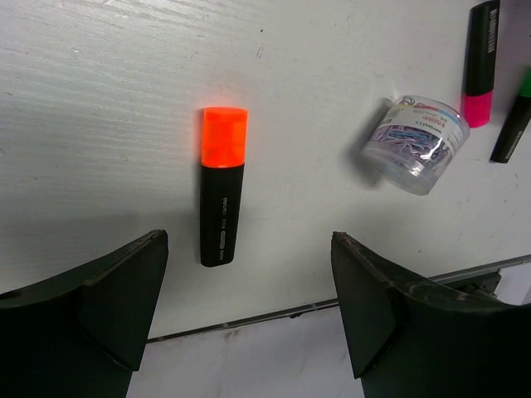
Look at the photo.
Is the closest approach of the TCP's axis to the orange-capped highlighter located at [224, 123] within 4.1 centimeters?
yes
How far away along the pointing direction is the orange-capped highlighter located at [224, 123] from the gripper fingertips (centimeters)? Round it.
7
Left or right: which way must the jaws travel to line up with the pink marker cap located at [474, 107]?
right
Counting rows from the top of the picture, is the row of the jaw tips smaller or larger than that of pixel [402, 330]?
smaller
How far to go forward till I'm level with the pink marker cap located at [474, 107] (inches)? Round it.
7
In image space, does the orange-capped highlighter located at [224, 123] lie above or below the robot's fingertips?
above
